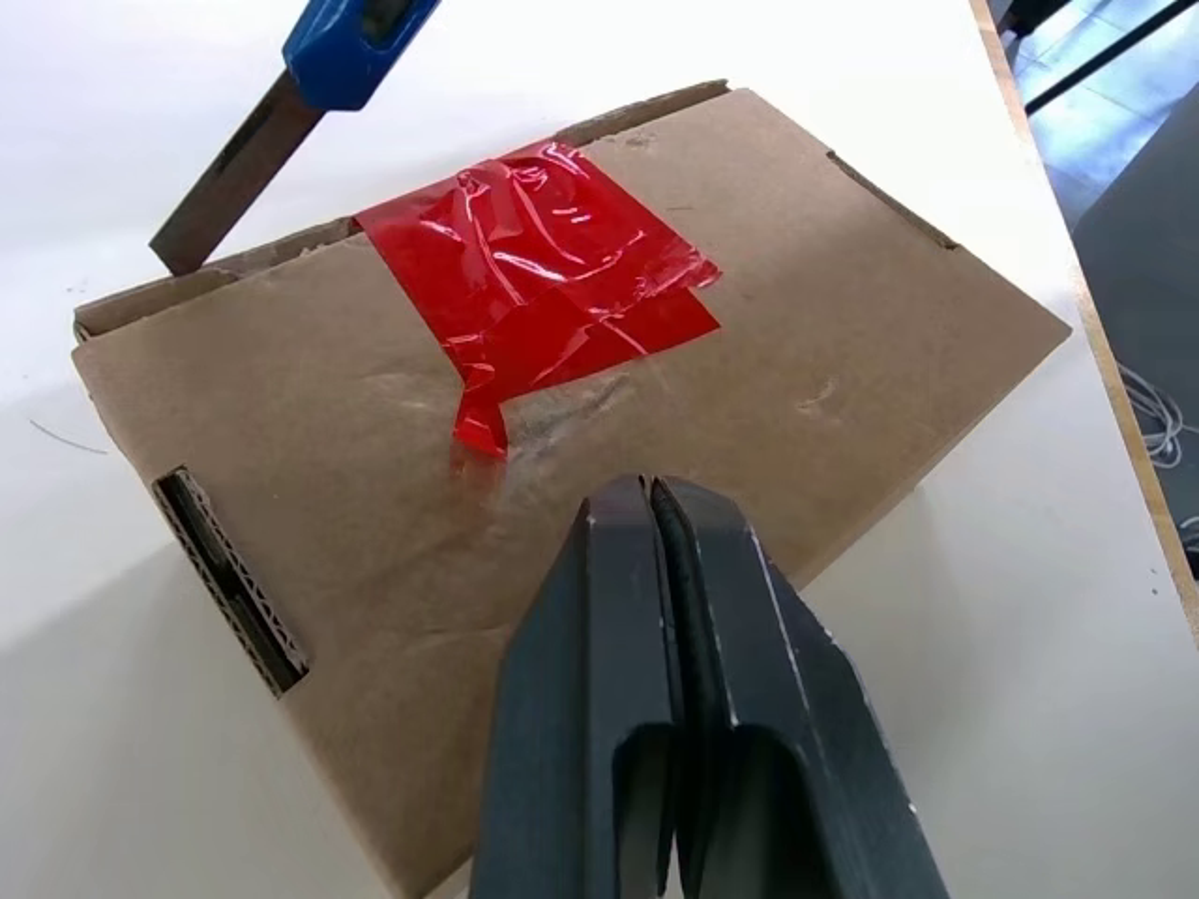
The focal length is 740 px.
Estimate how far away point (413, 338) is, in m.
0.12
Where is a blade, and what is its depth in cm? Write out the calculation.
Position in the image: (235, 171)
Endpoints: (166, 265), (301, 97)
Size in pixels = sqrt((301 - 166)^2 + (265 - 97)^2) = 216 px
Physical size: about 3.8 cm
Distance from the camera = focal length * physical size / size in pixels = 740 * 3.8 / 216 = 13.0 cm
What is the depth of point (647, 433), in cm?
12.1
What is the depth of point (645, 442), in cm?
11.9
